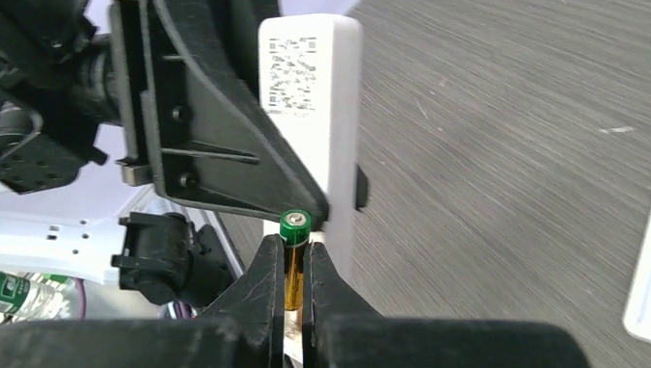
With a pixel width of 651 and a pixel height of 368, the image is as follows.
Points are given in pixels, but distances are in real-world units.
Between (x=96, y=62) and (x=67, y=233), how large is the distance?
0.831 feet

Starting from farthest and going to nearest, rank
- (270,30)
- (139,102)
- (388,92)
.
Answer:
(388,92) > (139,102) > (270,30)

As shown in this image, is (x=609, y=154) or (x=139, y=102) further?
(x=609, y=154)

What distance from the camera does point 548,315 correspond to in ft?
1.085

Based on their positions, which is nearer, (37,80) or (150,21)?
(150,21)

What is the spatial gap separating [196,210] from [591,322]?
1.688 feet

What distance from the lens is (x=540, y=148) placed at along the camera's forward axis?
0.401 metres

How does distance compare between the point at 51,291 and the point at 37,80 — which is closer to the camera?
the point at 37,80

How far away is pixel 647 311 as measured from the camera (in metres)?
0.285

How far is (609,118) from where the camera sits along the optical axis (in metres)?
0.381

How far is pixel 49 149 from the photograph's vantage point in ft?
0.829

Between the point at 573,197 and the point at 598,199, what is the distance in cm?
1.8

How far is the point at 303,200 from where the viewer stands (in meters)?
0.154

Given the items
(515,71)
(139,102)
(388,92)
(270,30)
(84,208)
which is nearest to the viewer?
(270,30)

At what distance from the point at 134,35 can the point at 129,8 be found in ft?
0.035

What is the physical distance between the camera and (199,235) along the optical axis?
59.0 cm

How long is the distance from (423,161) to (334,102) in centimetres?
33.1

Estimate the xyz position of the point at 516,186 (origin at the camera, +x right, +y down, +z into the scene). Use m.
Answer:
(0.177, 0.003, 0.395)

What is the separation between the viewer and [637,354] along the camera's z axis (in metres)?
0.292

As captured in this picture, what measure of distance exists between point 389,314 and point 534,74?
286 millimetres

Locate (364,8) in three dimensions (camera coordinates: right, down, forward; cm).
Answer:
(5.8, -26.9, 65.5)

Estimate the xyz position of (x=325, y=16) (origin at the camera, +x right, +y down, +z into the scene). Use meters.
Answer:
(0.000, -0.056, 0.142)

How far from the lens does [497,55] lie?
47.9 cm
